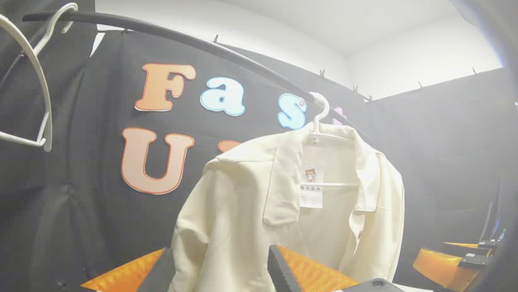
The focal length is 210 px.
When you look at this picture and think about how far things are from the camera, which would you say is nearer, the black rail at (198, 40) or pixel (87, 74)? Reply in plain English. It's the black rail at (198, 40).
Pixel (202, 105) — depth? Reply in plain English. About 92.8 cm.
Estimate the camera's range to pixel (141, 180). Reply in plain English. 76.7 cm or so.
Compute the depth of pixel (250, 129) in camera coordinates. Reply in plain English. Pixel (250, 129) sits about 99.3 cm away.
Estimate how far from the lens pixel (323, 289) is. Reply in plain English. Its depth is about 7.8 cm.
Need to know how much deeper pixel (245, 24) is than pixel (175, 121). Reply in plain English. About 64.9 cm further away.
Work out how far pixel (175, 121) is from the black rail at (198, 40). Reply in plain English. 72.6 cm or so.
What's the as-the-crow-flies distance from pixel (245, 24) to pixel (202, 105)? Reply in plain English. Roughly 119.9 cm in a straight line.
